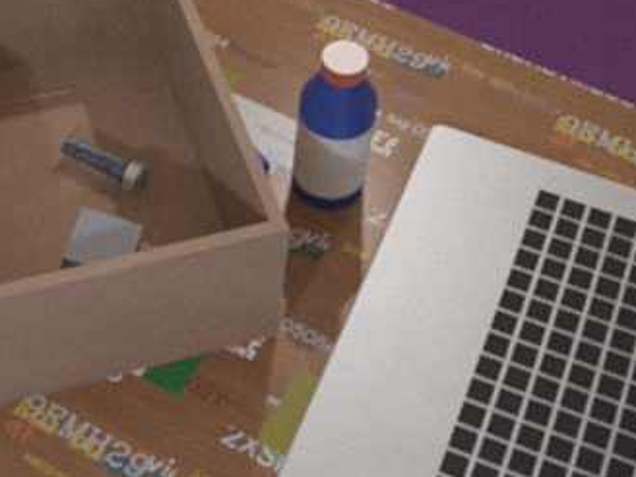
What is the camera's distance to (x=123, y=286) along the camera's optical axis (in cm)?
76.5

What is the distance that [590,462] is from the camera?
0.82m

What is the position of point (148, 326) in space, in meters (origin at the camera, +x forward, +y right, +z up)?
(0.810, -0.107, -0.056)

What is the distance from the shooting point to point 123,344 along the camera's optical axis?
0.82m

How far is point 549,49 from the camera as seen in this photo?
219.9cm

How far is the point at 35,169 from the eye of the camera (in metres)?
0.94

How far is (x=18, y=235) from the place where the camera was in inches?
35.43

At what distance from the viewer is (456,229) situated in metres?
0.93

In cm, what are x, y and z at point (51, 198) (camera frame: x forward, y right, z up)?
(92.2, -19.4, 2.9)

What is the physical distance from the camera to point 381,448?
32.21 inches

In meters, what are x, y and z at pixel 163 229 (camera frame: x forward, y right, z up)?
(0.914, -0.110, 0.006)

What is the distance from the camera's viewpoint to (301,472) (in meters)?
0.80
